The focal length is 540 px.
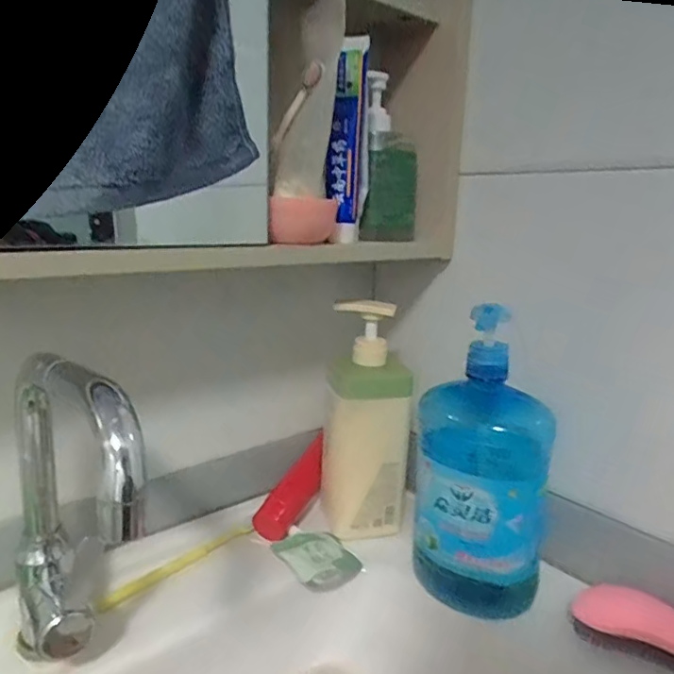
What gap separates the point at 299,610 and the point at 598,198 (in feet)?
1.555

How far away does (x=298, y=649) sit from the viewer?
1.663ft

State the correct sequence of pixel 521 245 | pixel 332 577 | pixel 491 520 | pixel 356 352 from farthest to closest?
pixel 521 245, pixel 356 352, pixel 332 577, pixel 491 520

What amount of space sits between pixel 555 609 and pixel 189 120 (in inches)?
19.38

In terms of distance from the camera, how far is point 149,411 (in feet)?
1.803

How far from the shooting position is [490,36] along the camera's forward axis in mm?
562

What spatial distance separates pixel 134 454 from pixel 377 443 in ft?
1.009

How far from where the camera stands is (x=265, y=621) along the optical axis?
50.3cm

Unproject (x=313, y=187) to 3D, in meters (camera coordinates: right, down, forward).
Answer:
(-0.019, -0.122, 0.443)

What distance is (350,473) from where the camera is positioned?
54.5 cm

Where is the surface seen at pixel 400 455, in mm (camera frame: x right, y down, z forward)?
(64, 119, 545)

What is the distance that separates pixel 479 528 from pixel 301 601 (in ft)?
0.640

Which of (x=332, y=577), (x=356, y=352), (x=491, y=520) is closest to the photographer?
(x=491, y=520)

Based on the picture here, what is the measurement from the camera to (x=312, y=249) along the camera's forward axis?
45.4cm

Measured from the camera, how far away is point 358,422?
532 millimetres

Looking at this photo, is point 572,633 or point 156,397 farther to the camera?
point 156,397

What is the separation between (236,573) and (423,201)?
1.476 feet

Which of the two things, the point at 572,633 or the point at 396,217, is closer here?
the point at 572,633

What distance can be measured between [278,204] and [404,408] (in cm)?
23.4

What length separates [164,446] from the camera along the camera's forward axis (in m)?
0.560

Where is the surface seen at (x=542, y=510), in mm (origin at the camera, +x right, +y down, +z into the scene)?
(166, 140, 440)

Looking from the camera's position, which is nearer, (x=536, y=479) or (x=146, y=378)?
(x=536, y=479)

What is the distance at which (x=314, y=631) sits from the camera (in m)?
0.516
